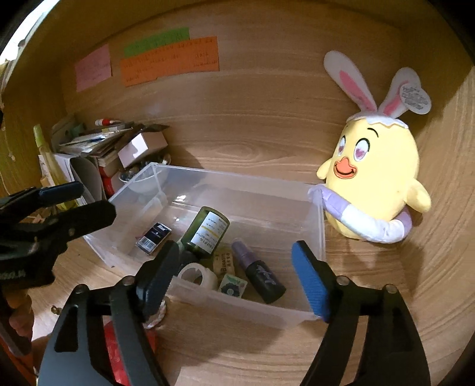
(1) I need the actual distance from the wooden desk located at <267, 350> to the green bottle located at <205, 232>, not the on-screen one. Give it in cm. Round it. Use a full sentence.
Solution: The straight-line distance between the wooden desk located at <267, 350> and the green bottle located at <205, 232> is 15cm.
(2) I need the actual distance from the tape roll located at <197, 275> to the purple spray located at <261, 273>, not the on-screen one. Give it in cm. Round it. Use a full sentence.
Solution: The straight-line distance between the tape roll located at <197, 275> and the purple spray located at <261, 273> is 7cm.
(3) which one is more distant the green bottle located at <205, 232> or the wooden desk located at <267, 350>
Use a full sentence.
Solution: When the green bottle located at <205, 232> and the wooden desk located at <267, 350> are compared by camera distance, the farther is the green bottle.
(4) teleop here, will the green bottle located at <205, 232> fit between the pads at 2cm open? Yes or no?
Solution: no
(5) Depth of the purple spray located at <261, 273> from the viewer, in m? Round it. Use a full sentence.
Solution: The purple spray located at <261, 273> has a depth from the camera of 0.18m.
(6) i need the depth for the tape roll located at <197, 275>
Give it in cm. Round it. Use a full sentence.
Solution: The estimated depth of the tape roll located at <197, 275> from the camera is 18cm.
